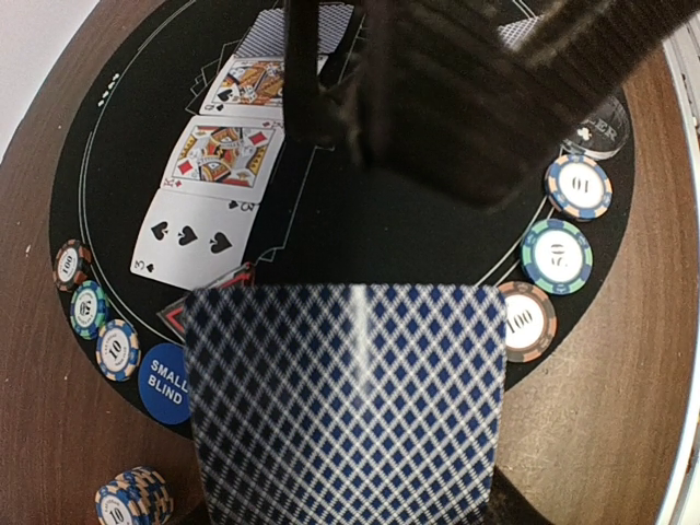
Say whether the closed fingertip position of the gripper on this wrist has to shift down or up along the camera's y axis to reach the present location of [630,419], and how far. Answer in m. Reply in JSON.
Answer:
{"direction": "down", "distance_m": 0.026}

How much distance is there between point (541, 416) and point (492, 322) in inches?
5.29

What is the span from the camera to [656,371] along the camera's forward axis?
153 mm

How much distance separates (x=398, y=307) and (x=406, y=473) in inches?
1.24

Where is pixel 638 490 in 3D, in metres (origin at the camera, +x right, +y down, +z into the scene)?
(0.155, 0.121, 0.139)

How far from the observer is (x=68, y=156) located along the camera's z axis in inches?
10.35

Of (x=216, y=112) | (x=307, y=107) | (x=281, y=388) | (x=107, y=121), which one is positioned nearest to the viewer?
(x=281, y=388)

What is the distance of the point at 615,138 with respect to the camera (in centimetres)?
17.8

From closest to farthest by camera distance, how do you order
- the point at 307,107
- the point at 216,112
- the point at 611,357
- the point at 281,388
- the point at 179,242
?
the point at 281,388, the point at 307,107, the point at 611,357, the point at 179,242, the point at 216,112

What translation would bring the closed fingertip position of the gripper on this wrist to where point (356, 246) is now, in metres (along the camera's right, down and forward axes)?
(-0.003, -0.067, 0.101)

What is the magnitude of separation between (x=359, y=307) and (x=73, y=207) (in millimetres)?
309

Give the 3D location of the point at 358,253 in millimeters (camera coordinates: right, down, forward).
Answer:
(-1, -11, 193)

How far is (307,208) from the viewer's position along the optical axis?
0.669 feet

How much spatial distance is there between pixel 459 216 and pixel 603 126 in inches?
4.49

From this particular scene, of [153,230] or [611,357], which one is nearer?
[611,357]

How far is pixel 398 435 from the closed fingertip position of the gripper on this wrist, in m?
0.040

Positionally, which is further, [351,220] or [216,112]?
[216,112]

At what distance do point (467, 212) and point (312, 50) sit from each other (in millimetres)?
123

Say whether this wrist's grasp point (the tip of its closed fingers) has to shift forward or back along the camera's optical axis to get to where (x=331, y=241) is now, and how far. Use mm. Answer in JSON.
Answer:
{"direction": "forward", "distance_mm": 104}

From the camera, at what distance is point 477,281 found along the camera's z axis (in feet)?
0.590

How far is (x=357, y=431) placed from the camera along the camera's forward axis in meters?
0.061

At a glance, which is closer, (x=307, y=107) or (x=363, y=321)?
(x=363, y=321)

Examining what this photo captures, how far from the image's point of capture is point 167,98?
0.250m

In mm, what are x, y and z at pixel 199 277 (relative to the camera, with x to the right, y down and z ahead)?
(-95, 2, 205)

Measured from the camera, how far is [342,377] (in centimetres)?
6.1

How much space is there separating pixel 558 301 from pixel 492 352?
130mm

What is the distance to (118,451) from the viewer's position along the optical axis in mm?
193
